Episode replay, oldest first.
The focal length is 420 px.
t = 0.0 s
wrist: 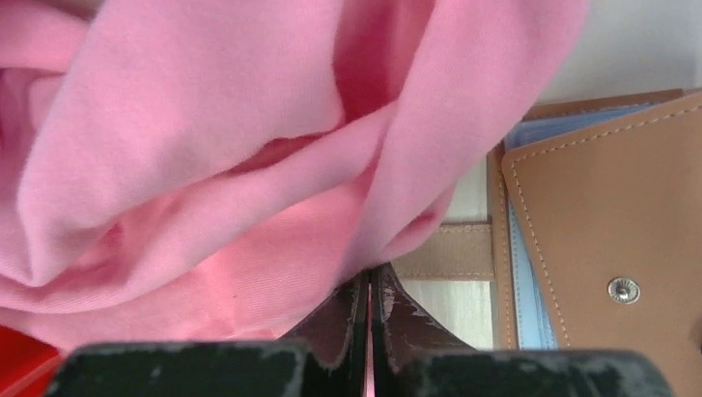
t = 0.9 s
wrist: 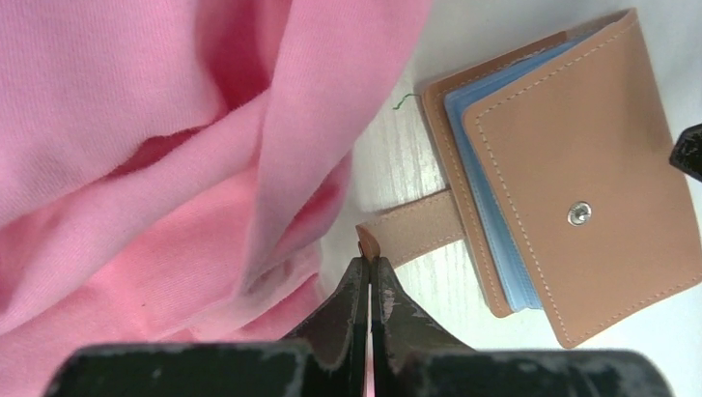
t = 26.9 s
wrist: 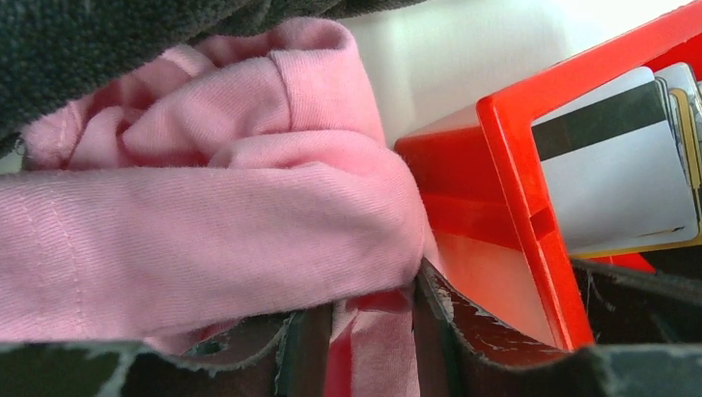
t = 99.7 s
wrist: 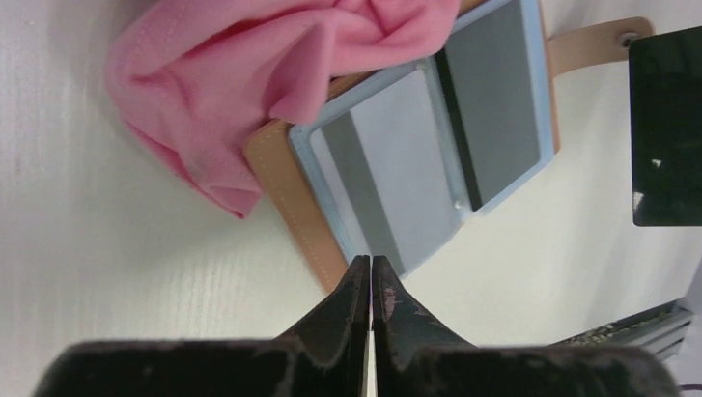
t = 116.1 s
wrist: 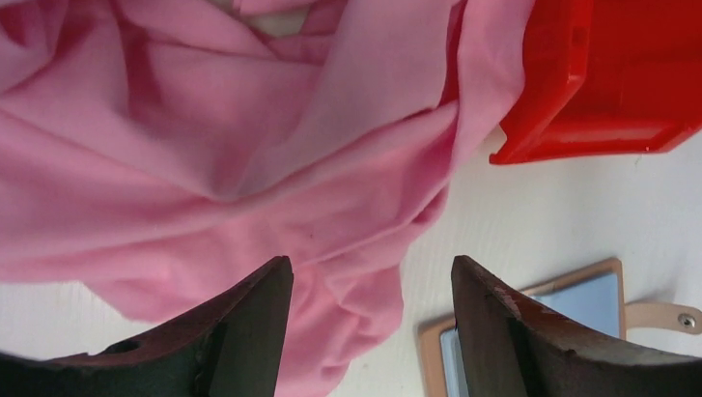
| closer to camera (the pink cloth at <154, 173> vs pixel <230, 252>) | The pink cloth at <154, 173>. |
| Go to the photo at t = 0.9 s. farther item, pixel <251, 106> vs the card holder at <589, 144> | The card holder at <589, 144>. |
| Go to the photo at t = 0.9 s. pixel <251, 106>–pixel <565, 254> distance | 0.11 metres. |
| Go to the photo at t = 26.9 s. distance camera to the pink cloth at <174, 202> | 0.09 metres. |
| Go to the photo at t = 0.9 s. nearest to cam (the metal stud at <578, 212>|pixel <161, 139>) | Pixel <161, 139>. |
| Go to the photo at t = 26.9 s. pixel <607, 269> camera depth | 0.13 metres. |
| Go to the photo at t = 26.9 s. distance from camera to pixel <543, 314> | 0.11 metres. |
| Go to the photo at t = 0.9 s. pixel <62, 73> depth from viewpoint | 0.09 metres. |
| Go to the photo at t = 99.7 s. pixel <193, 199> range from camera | 0.14 metres. |
